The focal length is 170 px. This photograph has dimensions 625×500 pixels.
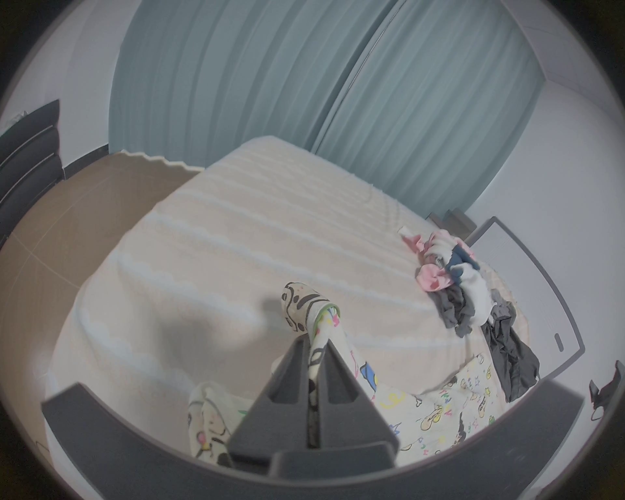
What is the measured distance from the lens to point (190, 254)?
0.168m

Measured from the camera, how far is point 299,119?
88.0 cm

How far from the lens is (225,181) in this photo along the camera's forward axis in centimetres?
30.2

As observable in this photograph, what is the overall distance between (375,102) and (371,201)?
76.5cm

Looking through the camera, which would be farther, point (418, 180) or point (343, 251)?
point (418, 180)

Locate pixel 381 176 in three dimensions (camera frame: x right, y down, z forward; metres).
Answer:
(0.537, -0.567, 1.195)

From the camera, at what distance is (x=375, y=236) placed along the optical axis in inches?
16.34

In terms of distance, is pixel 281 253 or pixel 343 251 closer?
pixel 281 253

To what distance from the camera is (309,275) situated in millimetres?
227

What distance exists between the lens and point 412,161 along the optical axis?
3.609 feet

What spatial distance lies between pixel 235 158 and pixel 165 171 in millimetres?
995

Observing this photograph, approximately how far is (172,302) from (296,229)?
0.211 meters

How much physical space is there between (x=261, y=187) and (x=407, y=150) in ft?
4.042

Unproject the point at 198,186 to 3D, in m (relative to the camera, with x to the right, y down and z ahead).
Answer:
(-0.206, -0.115, 0.258)

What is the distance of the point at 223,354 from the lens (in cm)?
11.9

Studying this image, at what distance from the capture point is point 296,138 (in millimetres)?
963

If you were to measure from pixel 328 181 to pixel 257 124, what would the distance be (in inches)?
29.35

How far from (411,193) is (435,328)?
4.550 feet

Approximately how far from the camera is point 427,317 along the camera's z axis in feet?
0.908

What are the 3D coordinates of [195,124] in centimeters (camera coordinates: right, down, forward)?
(-77.7, -83.2, 81.8)

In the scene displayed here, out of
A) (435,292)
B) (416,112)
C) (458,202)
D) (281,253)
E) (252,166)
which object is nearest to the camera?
(281,253)

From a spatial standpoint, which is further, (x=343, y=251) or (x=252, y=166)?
(x=252, y=166)

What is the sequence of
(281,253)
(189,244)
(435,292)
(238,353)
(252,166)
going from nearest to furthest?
(238,353), (189,244), (281,253), (435,292), (252,166)
